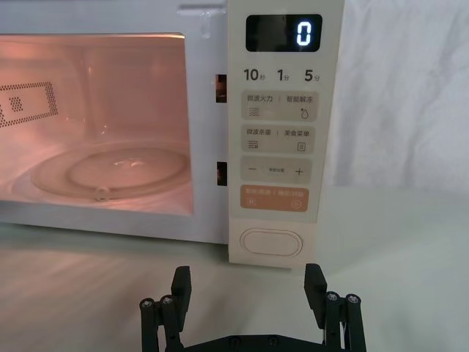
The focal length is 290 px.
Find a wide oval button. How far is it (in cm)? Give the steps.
Location: (258, 241)
Edges: (240, 240), (301, 244)
Size in the image = sqrt((301 - 240)^2 + (244 - 240)^2) = 61 px
True size ≈ 5.7 cm
Distance = focal length * true size / size in the image = 290 * 5.7 / 61 = 27.1 cm
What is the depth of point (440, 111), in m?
0.490
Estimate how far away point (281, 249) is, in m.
0.272
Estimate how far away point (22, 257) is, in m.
0.307
